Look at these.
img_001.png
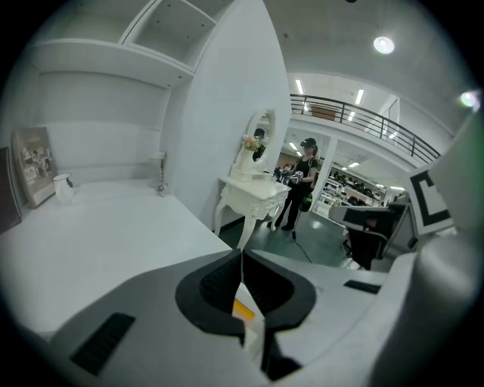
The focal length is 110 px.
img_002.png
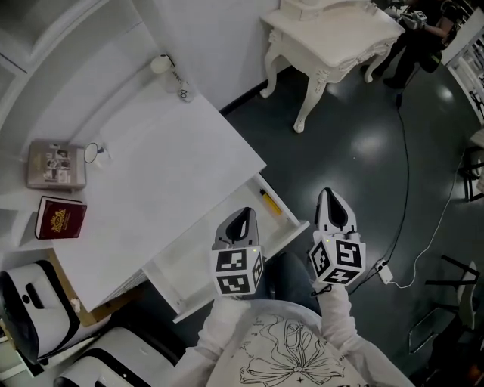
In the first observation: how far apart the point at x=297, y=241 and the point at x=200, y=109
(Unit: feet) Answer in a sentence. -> They're about 7.0 ft apart.
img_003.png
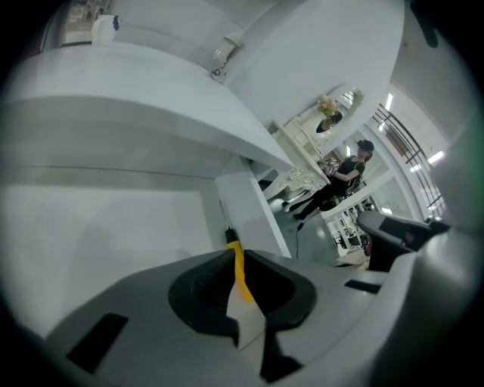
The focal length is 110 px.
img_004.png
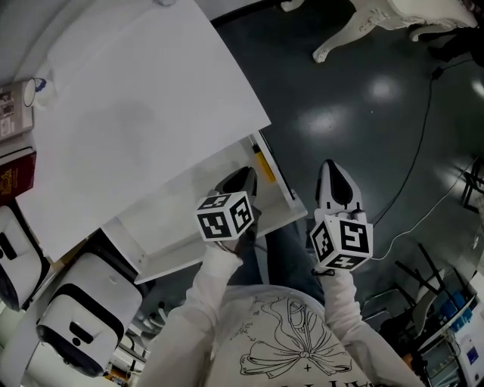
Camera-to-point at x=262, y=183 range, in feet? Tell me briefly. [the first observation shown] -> Somewhere near 4.1 ft.
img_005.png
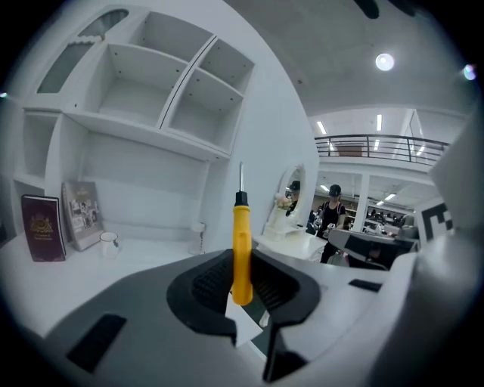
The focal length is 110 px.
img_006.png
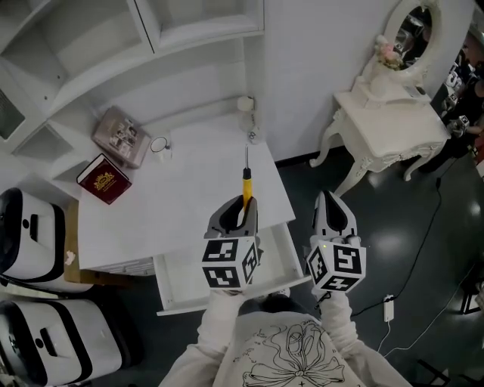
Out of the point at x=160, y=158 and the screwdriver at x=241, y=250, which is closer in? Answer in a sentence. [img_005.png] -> It's the screwdriver at x=241, y=250.
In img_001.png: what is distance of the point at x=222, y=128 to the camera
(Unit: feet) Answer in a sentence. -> It's roughly 2.7 ft from the lens.
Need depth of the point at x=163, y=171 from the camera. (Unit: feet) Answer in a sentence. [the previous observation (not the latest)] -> Its depth is about 1.8 ft.
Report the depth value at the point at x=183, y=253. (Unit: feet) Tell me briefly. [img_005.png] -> Roughly 1.7 ft.
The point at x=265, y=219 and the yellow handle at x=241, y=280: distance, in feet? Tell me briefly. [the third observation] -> 0.3 ft or so.
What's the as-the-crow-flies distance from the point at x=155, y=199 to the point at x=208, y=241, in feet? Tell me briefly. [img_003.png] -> Approximately 0.3 ft.
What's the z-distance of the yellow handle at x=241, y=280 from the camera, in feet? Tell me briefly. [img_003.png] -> Depth: 0.5 ft.
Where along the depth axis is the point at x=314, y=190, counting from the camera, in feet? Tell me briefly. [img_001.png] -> About 10.3 ft.
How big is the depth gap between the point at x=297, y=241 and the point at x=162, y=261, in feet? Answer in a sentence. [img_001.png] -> That's about 5.0 ft.
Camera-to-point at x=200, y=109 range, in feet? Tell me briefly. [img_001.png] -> Depth: 2.0 ft.
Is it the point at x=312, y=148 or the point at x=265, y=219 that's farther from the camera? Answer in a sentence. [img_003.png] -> The point at x=312, y=148 is the farther one.
